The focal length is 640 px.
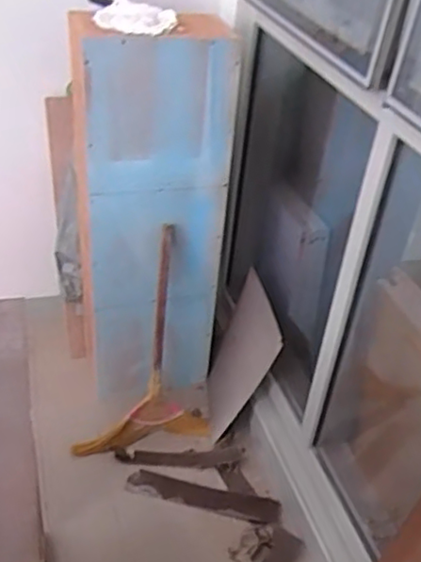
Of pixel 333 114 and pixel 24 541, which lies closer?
pixel 24 541

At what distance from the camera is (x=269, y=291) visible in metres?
1.981

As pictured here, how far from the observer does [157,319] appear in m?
1.832

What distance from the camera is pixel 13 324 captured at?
1.131 m

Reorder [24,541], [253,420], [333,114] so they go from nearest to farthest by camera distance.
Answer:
[24,541]
[333,114]
[253,420]

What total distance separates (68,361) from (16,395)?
1.120 meters

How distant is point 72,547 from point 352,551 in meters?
0.684

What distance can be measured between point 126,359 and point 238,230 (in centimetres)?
52.8

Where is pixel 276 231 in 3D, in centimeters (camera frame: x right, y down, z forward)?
(20.1, -14.4, 192.9)

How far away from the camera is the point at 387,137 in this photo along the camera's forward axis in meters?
1.145

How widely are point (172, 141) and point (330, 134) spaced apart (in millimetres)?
390

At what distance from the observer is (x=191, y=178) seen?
1.612 meters

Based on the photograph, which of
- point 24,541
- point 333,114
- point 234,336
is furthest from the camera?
point 234,336

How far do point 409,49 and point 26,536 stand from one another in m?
0.907

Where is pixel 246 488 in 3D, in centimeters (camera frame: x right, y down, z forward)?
(9.8, 56.3, 167.9)

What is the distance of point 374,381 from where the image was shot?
6.072ft

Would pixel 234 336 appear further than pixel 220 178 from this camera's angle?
Yes

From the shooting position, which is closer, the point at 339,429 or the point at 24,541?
the point at 24,541

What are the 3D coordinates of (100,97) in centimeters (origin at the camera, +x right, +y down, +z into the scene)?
(-24.3, -40.4, 146.9)

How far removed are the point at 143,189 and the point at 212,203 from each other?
18.1 cm

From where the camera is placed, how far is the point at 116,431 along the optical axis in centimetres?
177.1

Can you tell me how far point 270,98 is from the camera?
176.7cm

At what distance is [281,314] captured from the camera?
186.5 cm
